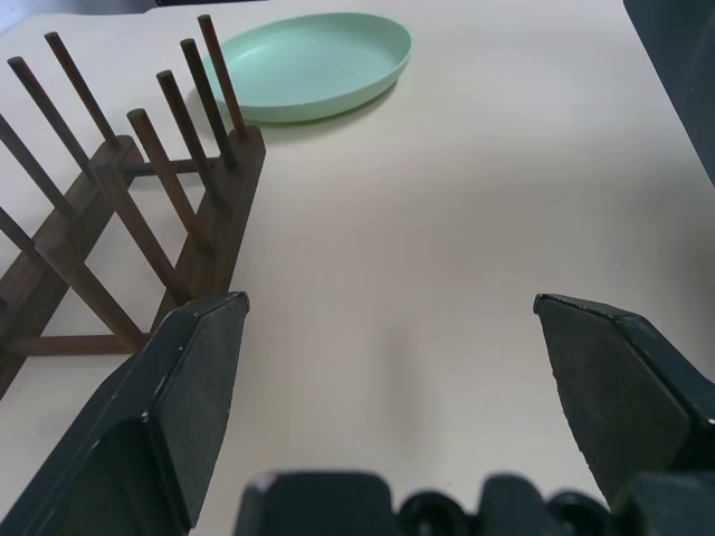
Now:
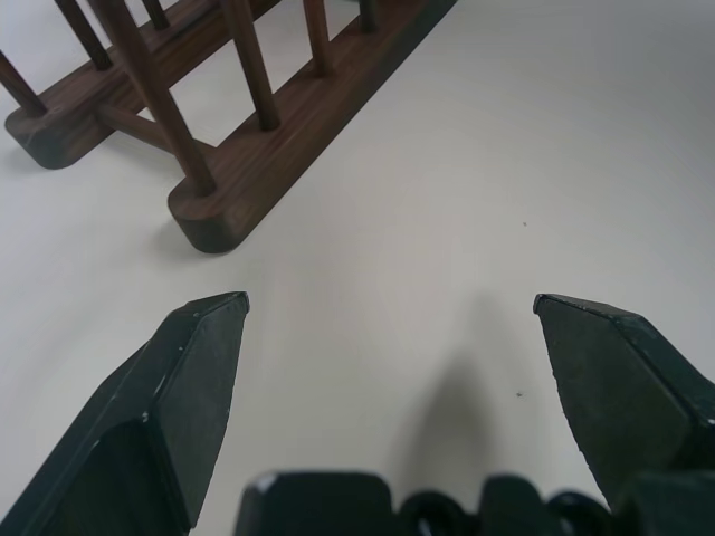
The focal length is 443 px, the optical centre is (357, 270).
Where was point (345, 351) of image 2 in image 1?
[243, 469]
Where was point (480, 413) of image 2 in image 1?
hidden
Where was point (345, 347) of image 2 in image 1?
[242, 466]
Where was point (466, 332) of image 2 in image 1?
[333, 427]
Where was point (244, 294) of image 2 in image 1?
on the gripper
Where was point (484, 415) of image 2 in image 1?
hidden
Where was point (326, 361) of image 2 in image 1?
[228, 482]
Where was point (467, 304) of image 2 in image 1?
[331, 404]
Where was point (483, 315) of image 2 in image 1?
[344, 410]
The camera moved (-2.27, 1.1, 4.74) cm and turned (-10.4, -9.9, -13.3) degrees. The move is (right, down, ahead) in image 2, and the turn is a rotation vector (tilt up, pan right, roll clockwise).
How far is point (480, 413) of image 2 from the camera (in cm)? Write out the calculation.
Same point in image 1: hidden, so can't triangulate
Depth ≈ 12.1 cm
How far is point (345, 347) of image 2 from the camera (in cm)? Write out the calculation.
Same point in image 1: (242, 466)
Lens distortion: small
Corrected for the turn = (242, 466) rotated by (10.4, 9.9, 13.3) degrees = (295, 352)
Parallax in x = 295 − 345 = -50 px
Pixels from centre = 295 − 357 = -62 px
Depth = (focal length × move right − pixels from centre × move ahead) ÷ parallax = (443 × (-2.27) − (-62) × 4.74) ÷ (-50) = (-1005.61 − (-293.88)) ÷ (-50) = -711.73 ÷ (-50) = 14.2 cm
